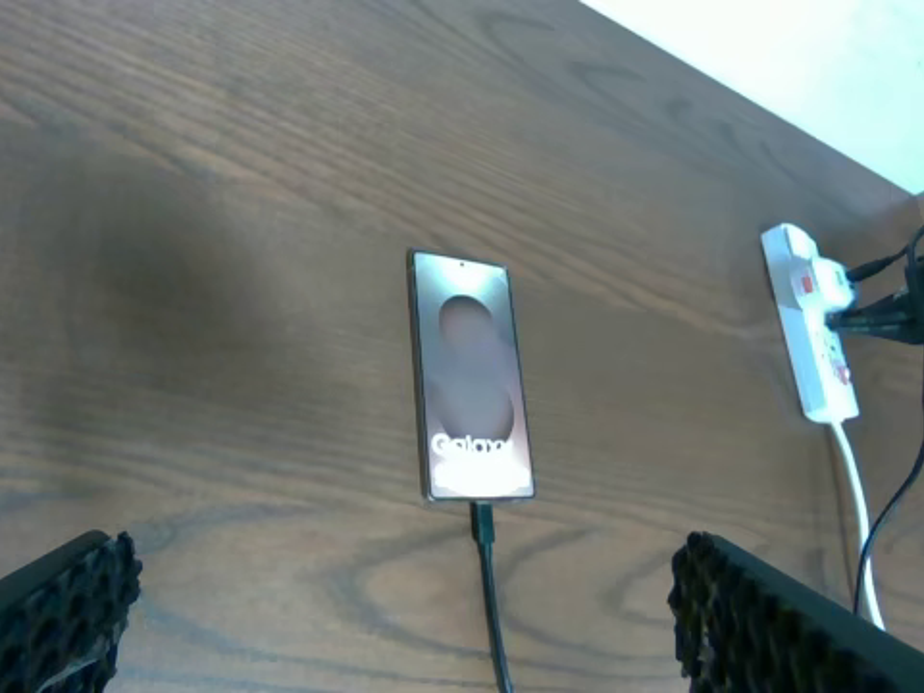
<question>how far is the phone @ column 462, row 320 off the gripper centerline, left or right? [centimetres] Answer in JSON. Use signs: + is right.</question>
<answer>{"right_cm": 3.8}</answer>
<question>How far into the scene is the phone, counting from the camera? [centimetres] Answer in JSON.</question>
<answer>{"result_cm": 41.2}</answer>
